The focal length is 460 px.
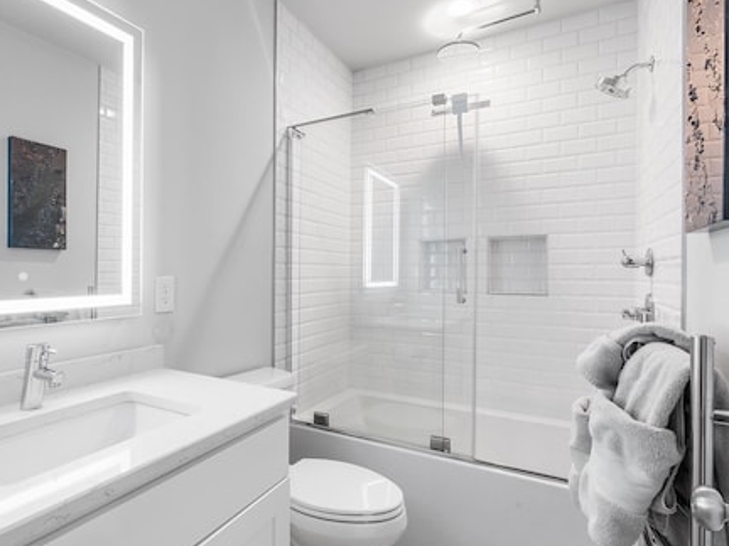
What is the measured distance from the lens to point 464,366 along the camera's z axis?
223cm

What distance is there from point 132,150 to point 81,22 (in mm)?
389

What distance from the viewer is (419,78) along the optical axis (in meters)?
2.97

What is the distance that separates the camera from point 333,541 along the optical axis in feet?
4.69

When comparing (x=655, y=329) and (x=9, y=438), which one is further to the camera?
(x=655, y=329)

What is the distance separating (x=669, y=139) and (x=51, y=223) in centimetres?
210

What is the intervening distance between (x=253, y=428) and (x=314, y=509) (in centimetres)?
56

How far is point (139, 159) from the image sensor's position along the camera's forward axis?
4.69 ft

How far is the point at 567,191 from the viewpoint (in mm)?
2660

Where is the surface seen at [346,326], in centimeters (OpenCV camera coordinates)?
(-11, 28, 241)

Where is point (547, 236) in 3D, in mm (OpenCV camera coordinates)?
(986, -202, 2696)

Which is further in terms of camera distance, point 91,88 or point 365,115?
point 365,115

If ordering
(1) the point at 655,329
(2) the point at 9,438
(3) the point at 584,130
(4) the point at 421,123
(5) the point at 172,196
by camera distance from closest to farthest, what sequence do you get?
(2) the point at 9,438
(1) the point at 655,329
(5) the point at 172,196
(4) the point at 421,123
(3) the point at 584,130

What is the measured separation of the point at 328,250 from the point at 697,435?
1.78 meters

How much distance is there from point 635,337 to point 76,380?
4.69ft

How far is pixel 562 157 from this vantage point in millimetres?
2664

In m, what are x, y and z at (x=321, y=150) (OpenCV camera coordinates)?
(-0.24, -0.65, 2.41)

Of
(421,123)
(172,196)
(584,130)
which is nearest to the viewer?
(172,196)

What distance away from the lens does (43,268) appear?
45.7 inches

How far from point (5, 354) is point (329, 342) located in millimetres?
1556

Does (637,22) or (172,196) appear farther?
(637,22)

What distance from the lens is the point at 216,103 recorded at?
1816 millimetres

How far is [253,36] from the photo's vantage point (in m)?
2.07
